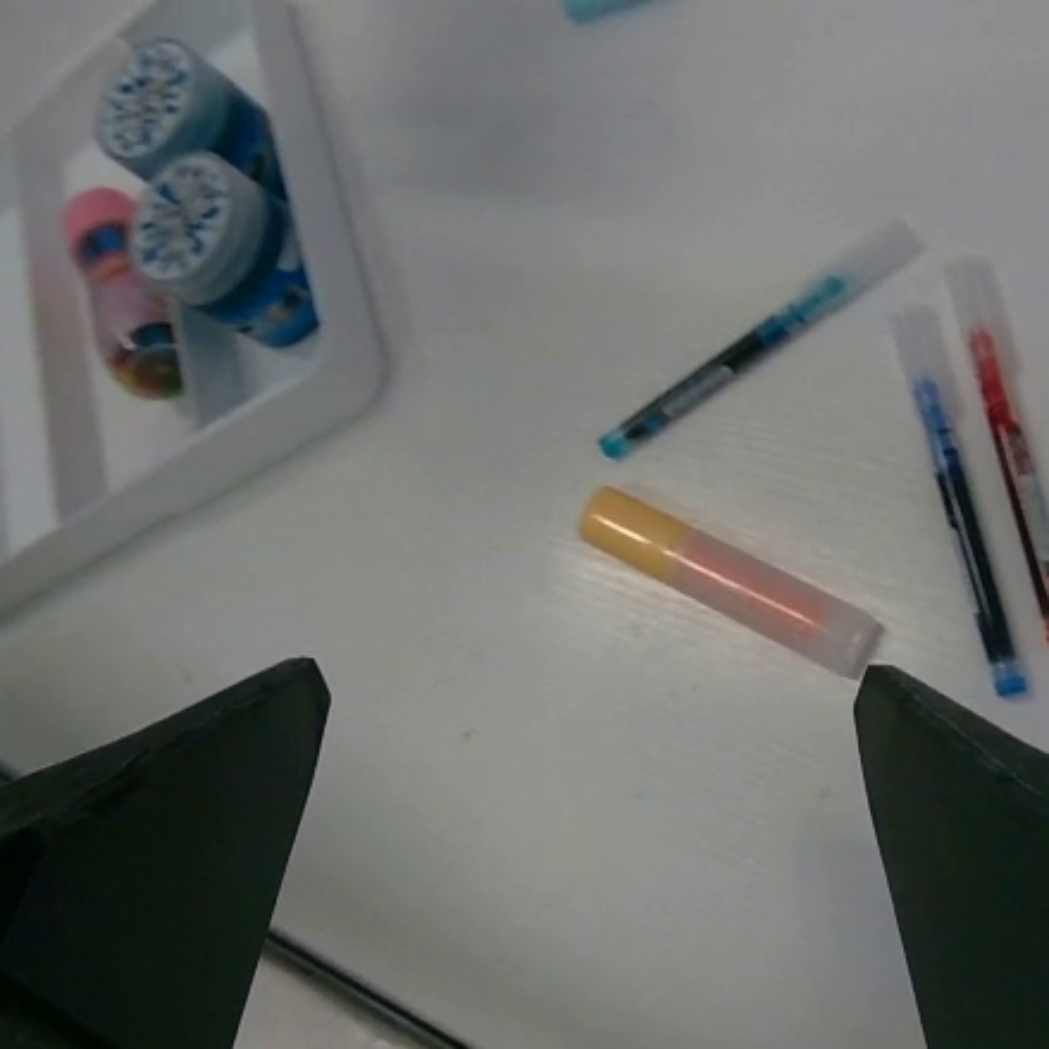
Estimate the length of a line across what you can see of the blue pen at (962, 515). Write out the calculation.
Actual size ~ 14.3 cm
Endpoints: (911, 307), (1008, 696)
Size in the image = sqrt((1008 - 911)**2 + (696 - 307)**2) = 401 px
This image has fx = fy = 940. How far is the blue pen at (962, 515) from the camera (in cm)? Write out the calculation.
Depth = focal length * actual size / size in the image = 940 * 14.3 / 401 = 33.5 cm
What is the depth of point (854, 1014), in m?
0.30
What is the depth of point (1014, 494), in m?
0.31
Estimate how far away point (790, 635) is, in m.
0.33
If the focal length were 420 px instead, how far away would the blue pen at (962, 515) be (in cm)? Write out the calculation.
Depth = focal length * actual size / size in the image = 420 * 14.3 / 401 = 15.0 cm
